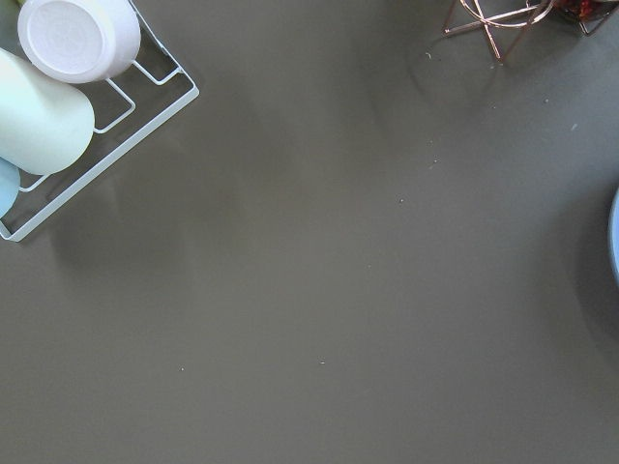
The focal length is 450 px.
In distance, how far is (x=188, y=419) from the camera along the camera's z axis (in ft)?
1.288

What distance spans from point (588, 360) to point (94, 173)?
474 millimetres

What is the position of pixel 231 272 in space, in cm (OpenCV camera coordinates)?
(-7.1, 3.4, 41.0)

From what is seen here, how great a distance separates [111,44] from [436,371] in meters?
0.354

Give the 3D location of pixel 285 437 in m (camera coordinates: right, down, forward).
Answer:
(-0.021, 0.174, 0.387)

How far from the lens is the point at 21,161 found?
325 mm

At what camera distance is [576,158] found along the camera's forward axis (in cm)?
41.2

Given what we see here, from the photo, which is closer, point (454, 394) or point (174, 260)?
point (454, 394)

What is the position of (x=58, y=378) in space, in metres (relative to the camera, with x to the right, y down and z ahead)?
(-0.226, 0.129, 0.403)

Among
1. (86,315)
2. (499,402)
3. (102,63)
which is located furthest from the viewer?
(86,315)

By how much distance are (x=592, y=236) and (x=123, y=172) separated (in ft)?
1.428

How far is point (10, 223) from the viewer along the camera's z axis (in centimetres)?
42.7

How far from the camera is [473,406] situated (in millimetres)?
383

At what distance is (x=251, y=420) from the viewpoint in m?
0.390

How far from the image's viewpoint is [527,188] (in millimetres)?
409

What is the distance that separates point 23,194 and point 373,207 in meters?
0.334

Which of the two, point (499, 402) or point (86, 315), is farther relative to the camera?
point (86, 315)

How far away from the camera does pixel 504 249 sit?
1.319 feet

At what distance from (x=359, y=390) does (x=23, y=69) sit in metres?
0.348

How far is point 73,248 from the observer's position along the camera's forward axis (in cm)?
42.1

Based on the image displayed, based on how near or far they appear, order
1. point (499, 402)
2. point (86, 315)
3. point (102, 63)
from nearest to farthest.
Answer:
point (102, 63), point (499, 402), point (86, 315)

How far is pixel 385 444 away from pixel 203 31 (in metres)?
0.422
